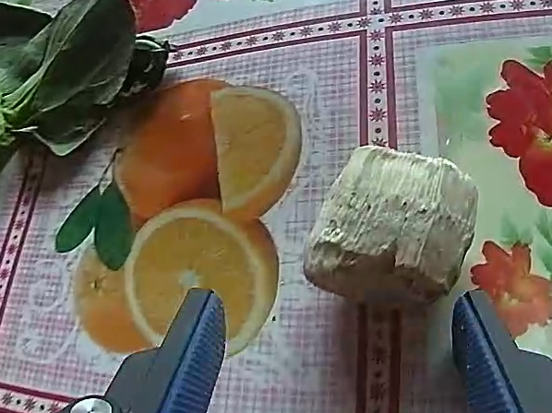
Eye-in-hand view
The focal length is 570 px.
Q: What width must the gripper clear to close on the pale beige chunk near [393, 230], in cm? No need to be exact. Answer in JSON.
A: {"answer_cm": 3}
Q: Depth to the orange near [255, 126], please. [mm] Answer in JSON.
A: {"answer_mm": 170}
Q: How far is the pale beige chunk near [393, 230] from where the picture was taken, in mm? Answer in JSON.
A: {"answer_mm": 113}
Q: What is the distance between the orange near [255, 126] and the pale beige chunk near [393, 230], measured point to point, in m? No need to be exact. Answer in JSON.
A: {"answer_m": 0.07}
